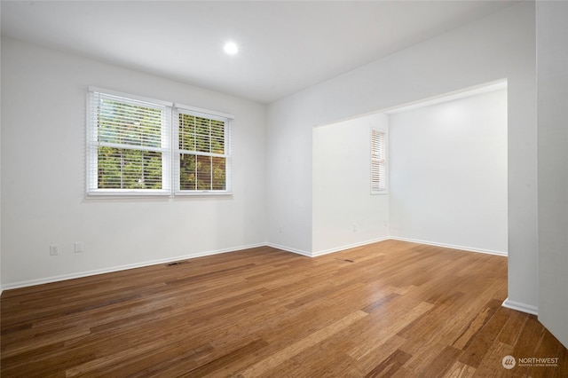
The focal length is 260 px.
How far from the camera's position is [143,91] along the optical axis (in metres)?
4.07

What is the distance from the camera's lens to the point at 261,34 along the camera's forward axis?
3.06m

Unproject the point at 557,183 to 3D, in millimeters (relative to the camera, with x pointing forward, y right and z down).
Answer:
(1310, 1362, -29)

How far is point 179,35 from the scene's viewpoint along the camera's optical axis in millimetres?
3061

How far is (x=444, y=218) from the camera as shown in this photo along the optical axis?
5.50 m

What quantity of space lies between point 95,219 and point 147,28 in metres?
2.57

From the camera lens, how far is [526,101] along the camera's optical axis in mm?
2461

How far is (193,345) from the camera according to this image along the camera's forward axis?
197cm

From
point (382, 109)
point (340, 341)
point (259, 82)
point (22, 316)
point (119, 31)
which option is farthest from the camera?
point (259, 82)

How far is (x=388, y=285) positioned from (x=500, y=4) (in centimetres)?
315

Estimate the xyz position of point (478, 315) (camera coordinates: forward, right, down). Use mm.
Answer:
(2416, 1788, 1161)

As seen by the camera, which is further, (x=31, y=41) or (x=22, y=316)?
(x=31, y=41)

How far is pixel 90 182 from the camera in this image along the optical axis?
3643mm

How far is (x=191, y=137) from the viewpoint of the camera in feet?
15.1

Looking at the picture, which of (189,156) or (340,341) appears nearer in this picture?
(340,341)

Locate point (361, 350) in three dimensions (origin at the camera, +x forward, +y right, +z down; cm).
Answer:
(189, 56, 115)

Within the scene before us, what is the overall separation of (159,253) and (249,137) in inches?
108

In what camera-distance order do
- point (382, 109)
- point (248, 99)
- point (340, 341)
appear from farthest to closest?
point (248, 99)
point (382, 109)
point (340, 341)

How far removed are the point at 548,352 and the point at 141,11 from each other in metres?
4.46

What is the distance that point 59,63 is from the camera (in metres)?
3.44

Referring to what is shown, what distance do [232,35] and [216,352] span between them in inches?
126

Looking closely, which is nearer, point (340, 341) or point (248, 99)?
point (340, 341)

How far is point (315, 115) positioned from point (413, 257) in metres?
2.97
